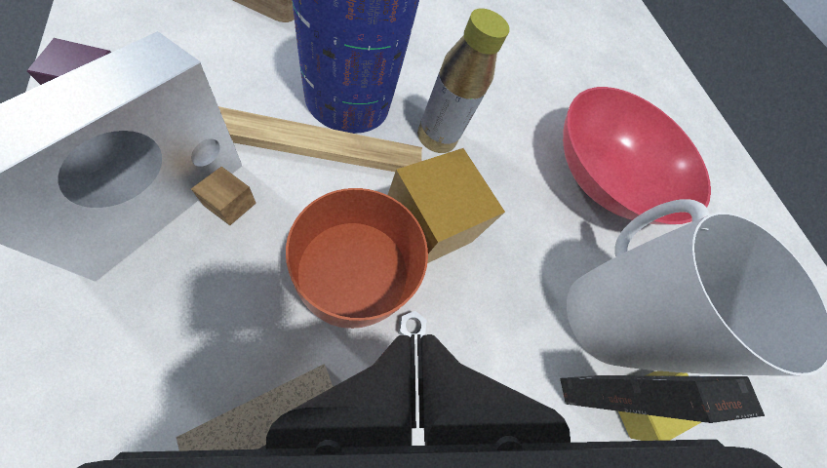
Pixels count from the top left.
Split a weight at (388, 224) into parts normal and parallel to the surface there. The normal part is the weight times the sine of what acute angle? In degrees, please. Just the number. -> 3
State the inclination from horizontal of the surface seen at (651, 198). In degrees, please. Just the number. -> 35
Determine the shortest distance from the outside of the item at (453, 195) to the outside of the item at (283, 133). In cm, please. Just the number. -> 1.9
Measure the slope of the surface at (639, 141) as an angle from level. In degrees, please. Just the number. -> 43
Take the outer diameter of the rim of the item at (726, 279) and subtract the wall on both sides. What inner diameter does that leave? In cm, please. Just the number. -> 9.5
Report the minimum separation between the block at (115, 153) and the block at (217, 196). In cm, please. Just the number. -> 0.6
